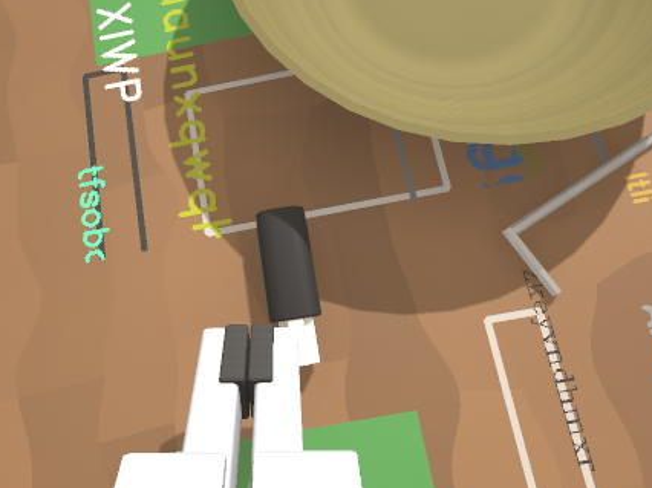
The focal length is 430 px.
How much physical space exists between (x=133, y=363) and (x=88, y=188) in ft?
0.228

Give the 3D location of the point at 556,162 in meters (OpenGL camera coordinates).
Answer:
(0.083, 0.030, -0.167)

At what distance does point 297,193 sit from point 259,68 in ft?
0.179

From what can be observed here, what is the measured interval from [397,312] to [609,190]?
8.8cm

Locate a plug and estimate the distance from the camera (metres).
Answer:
(290,276), 0.142 metres

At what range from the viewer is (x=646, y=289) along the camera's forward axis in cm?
15.9

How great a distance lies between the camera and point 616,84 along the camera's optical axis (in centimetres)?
14.7

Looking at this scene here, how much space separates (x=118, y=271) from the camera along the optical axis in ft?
0.502

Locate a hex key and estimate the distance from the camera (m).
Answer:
[573, 193], 0.161 m

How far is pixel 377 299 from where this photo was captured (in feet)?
0.509

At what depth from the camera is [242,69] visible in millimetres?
169

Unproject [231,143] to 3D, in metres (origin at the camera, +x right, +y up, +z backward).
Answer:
(-0.037, 0.039, -0.164)

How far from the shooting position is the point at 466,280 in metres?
0.158

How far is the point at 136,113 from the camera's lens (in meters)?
0.164

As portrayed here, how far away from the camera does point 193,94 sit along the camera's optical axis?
0.167 meters

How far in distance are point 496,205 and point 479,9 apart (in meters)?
0.077
